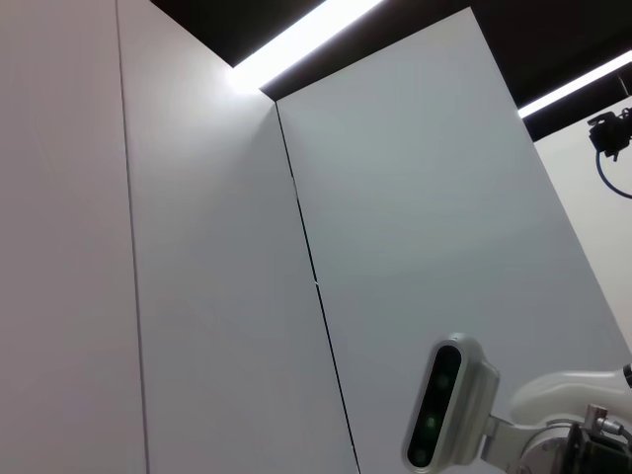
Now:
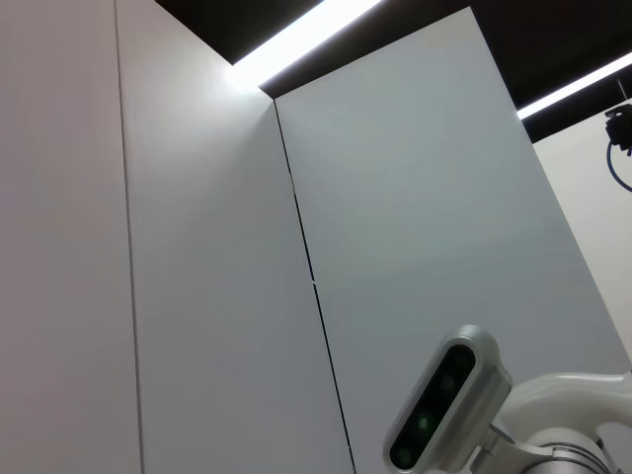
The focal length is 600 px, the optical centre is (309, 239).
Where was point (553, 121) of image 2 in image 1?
[555, 120]
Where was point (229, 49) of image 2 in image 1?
[230, 52]
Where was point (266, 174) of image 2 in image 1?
[268, 176]
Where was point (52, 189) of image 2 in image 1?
[56, 193]
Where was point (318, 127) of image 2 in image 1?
[320, 129]
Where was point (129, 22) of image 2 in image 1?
[131, 26]
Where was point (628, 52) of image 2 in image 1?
[628, 50]
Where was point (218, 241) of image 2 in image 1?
[221, 243]
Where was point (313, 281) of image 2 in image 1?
[316, 282]
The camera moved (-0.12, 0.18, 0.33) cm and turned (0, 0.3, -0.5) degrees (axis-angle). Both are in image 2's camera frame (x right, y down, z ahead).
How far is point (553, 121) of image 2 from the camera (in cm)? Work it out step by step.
Same point in image 1: (555, 120)
Lens distortion: small
Without the rotation = (555, 120) rotated by (0, -0.3, 0.5) degrees = (552, 122)
Disparity in x = 552 - 553 = -1 px, too small to triangulate
Depth by eye ≈ 302.3 cm
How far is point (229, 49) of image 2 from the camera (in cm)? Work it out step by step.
Same point in image 1: (230, 52)
Lens distortion: small
Without the rotation = (230, 52) rotated by (0, -0.3, 0.5) degrees = (228, 51)
Disparity in y = 51 - 49 = 2 px, too small to triangulate
Depth by eye ≈ 248.5 cm
